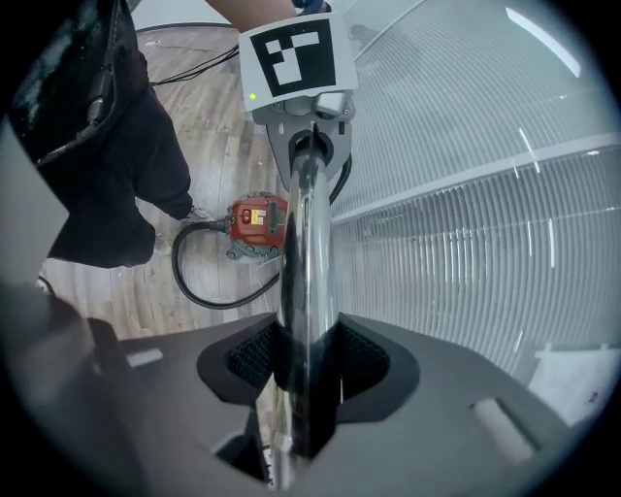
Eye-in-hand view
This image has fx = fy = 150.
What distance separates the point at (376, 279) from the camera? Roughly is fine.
62 centimetres.

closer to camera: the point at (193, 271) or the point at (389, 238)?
The point at (389, 238).

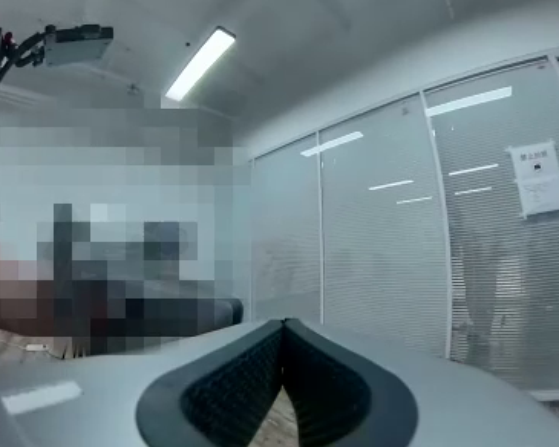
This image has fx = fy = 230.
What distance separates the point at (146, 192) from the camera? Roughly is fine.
295 centimetres.

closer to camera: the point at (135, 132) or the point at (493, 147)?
The point at (493, 147).

